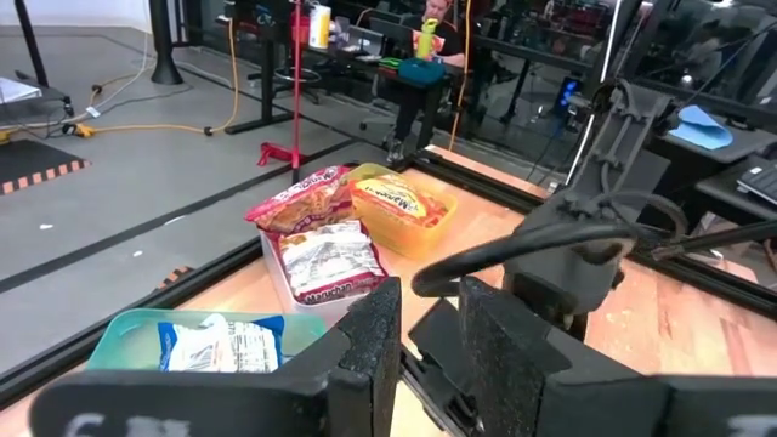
How long is the orange plastic noodle packet seen at [384, 189] from one end to the other?
A: 29.9 centimetres
B: 13.8 centimetres
C: 6.4 centimetres
Answer: B
Who's farther from the camera here, the translucent green plastic bin seen at [128, 351] or the yellow plastic bin seen at [410, 238]?
A: the yellow plastic bin
B: the translucent green plastic bin
Answer: A
What's the distance from my viewpoint to the orange plastic noodle packet seen at [384, 189]?
A: 98.1 centimetres
B: 61.4 centimetres
Answer: B
